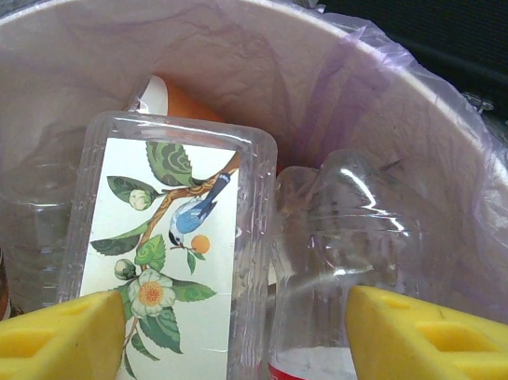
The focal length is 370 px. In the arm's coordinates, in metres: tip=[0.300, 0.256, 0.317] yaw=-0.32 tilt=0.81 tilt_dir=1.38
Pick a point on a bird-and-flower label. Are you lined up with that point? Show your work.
Bird-and-flower label: pixel (161, 248)
Spot straight below the gripper: (236, 306)
Gap right in the picture ~ -0.018 m
Gap up in the picture ~ 0.015 m
Picture right, in the arm's axes = (cos(yaw), sin(yaw)) = (cos(-0.32), sin(-0.32)) = (0.949, -0.315)
Picture up, in the arm's axes = (-sin(yaw), cos(yaw)) = (0.315, 0.949)
Move = gap right * picture right + gap up * picture up = -0.018 * (0.949, -0.315) + 0.015 * (0.315, 0.949) = (-0.012, 0.020) m
Goal = tip + move = (0.300, 0.256) + (-0.012, 0.020) = (0.288, 0.276) m
Length of the move = sqrt((-0.012)**2 + 0.020**2) = 0.023 m
Lined up (within 0.02 m)? 0.023 >= 0.02, so no
